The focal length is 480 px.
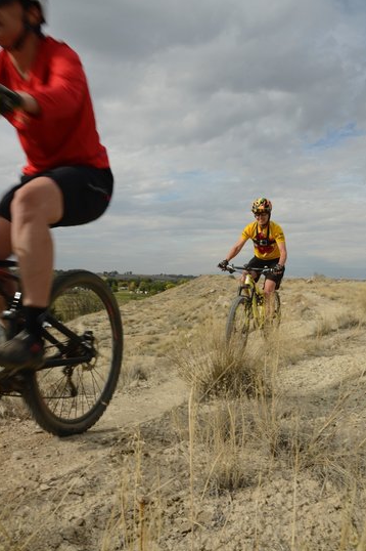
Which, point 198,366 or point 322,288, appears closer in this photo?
point 198,366

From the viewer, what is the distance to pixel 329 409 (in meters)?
3.39

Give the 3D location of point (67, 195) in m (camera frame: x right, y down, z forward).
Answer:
(-0.57, -0.40, 2.40)

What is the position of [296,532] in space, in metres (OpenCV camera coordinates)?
(0.42, 0.95, 1.80)

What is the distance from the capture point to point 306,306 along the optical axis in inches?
551

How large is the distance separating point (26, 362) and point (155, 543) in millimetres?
1057

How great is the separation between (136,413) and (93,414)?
659 millimetres

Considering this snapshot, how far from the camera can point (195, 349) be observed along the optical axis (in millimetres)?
4456

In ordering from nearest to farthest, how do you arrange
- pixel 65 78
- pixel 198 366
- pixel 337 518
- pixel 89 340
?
1. pixel 337 518
2. pixel 65 78
3. pixel 89 340
4. pixel 198 366

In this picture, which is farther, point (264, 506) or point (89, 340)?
point (89, 340)

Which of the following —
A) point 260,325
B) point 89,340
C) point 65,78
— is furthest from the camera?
point 260,325

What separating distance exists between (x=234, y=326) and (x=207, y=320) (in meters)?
1.34

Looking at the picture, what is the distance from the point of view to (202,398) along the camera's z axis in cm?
379

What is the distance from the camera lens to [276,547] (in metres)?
1.71

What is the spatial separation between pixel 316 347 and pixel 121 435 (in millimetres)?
4496

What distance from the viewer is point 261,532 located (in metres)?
1.80

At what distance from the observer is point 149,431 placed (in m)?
2.88

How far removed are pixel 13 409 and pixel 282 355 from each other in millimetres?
3218

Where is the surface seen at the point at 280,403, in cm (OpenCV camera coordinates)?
(63, 82, 310)

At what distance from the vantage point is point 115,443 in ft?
8.80

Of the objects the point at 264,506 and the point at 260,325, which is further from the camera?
the point at 260,325

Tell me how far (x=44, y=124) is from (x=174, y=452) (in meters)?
1.75

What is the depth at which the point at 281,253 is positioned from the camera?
26.2 feet
